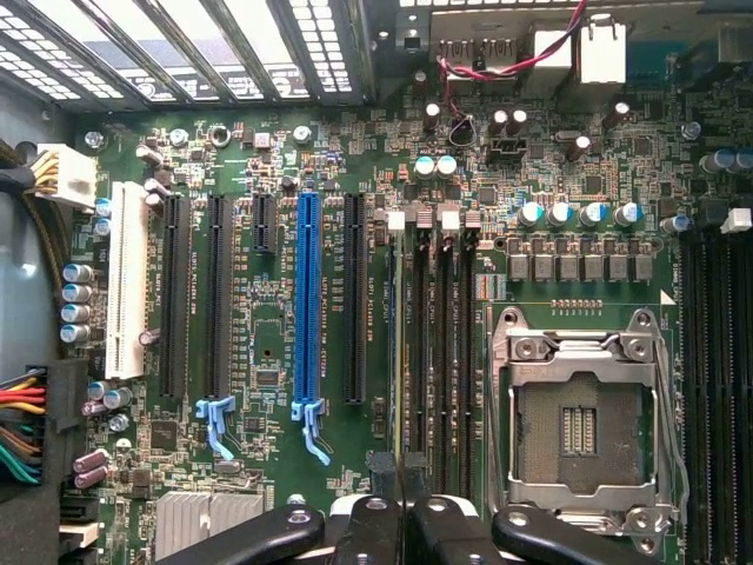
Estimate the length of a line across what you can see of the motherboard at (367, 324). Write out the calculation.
Actual size ≈ 27.3 cm
Endpoints: (69, 325), (685, 324)
Size in pixels = sqrt((685 - 69)^2 + (325 - 324)^2) = 616 px
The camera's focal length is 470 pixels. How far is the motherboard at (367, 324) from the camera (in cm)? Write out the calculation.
Distance = focal length * actual size / size in pixels = 470 * 27.3 / 616 = 20.8 cm
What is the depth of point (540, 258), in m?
0.199
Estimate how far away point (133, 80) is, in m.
0.195
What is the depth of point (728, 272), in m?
0.195
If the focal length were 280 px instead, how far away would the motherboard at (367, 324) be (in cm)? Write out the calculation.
Distance = focal length * actual size / size in pixels = 280 * 27.3 / 616 = 12.4 cm
